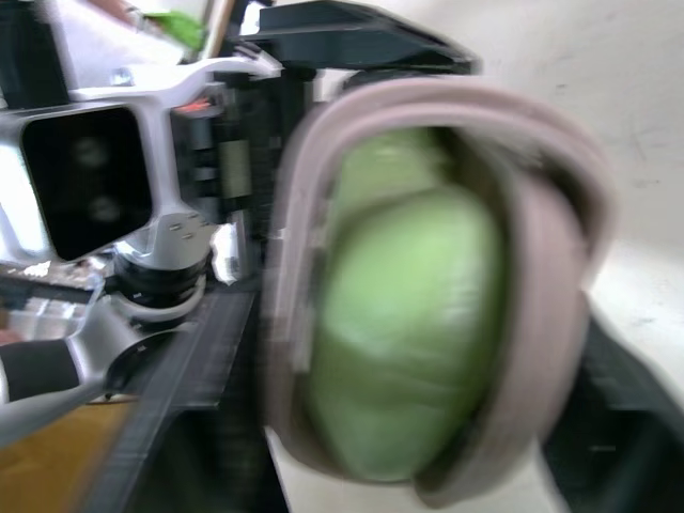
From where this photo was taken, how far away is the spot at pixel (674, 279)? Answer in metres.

0.115 m

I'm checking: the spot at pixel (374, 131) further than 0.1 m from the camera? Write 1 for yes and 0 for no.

0

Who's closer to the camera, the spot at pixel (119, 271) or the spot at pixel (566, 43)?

the spot at pixel (566, 43)

